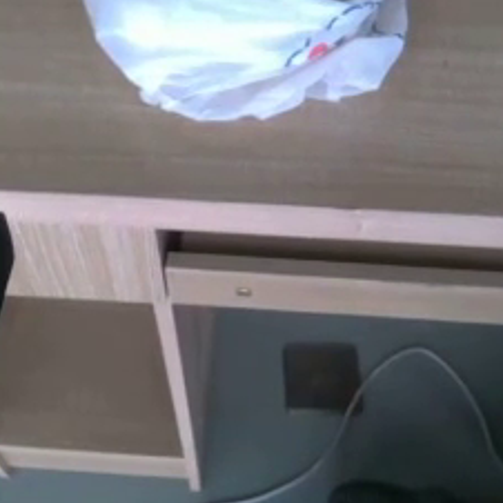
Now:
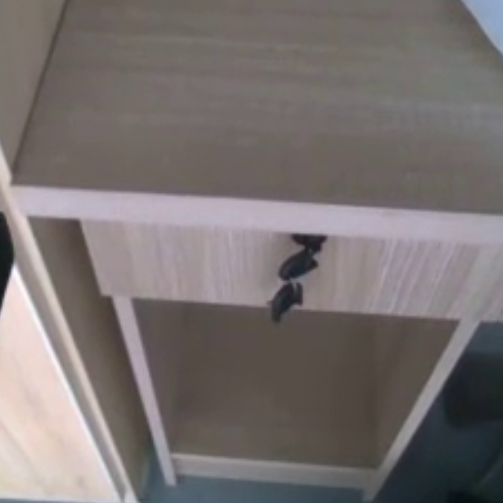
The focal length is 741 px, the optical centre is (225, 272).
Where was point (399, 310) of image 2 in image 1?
[68, 292]
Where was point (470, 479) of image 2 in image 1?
[301, 467]
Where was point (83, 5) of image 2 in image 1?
out of view
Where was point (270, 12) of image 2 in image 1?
out of view
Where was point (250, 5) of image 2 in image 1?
out of view
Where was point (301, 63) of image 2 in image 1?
out of view
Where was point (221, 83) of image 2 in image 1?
out of view
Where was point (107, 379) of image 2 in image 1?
out of view
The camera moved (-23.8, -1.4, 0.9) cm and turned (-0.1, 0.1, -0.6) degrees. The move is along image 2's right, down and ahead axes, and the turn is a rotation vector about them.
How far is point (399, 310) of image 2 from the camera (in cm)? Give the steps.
Same point in image 1: (68, 292)
Lens distortion: small
With the camera's turn undone = (68, 292) rotated by (0.1, -0.1, 0.6) degrees = (66, 289)
Disparity in x = 66 - 399 = -333 px
Pixels from centre = 66 - 225 = -159 px
Depth = (focal length · move right - pixels from centre · move ahead) / disparity = (741 · (-23.8) - (-159) · 0.9) / (-333) = (-17635.8 - (-143.1)) / (-333) = -17492.7 / (-333) = 52.5 cm
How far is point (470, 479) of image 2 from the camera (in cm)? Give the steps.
Same point in image 1: (301, 467)
Lens distortion: small
With the camera's turn undone = (301, 467) rotated by (0.1, -0.1, 0.6) degrees = (298, 466)
Disparity in x = 298 - 470 = -172 px
Pixels from centre = 298 - 225 = 73 px
Depth = (focal length · move right - pixels from centre · move ahead) / disparity = (741 · (-23.8) - 73 · 0.9) / (-172) = (-17635.8 - 65.7) / (-172) = -17701.5 / (-172) = 102.9 cm
